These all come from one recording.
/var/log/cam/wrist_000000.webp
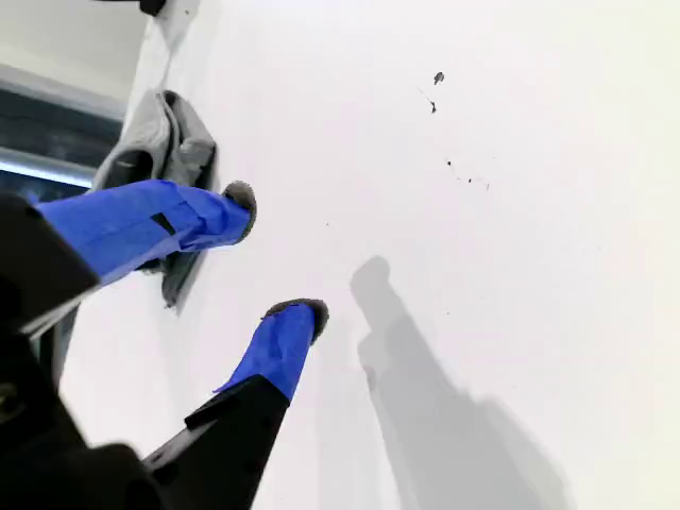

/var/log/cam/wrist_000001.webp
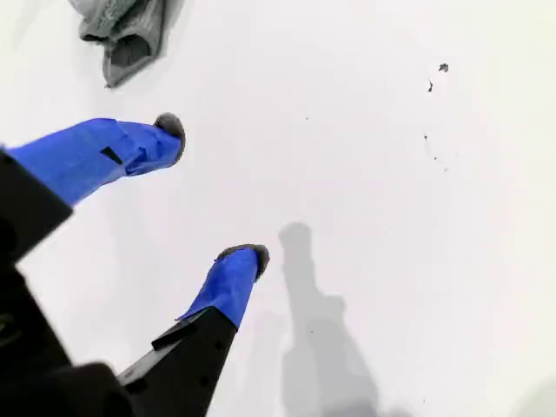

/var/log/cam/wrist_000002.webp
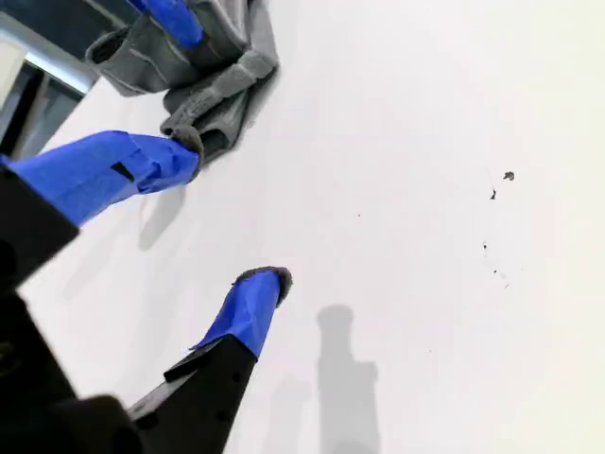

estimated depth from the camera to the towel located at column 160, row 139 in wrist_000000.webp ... 25.4 cm
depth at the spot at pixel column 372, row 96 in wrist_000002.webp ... 19.5 cm
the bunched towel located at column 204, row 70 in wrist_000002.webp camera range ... 27.2 cm
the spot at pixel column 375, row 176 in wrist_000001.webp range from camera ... 16.3 cm
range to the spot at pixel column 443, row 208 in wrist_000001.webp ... 14.3 cm
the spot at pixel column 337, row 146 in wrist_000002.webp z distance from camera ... 19.9 cm
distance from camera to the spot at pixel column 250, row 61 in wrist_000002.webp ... 25.5 cm
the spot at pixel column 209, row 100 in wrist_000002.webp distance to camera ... 26.5 cm
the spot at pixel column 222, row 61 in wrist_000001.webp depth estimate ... 24.2 cm
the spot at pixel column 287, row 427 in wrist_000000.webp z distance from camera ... 15.8 cm
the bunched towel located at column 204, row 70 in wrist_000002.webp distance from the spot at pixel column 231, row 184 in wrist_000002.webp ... 8.1 cm
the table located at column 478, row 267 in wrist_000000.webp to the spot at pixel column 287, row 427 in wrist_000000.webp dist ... 9.0 cm
